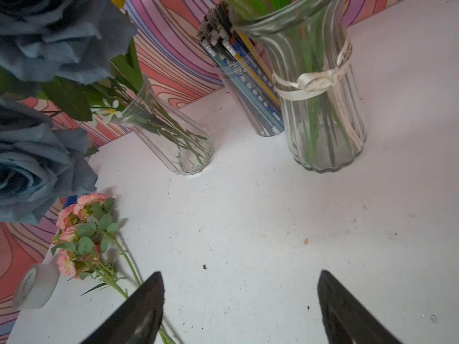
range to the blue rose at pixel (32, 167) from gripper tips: 15.2 centimeters.
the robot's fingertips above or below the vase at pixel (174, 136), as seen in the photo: Below.
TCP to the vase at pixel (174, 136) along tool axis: 28.0 centimeters.
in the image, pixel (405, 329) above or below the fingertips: Below.
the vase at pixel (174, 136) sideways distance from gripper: 12.8 centimeters to the left.
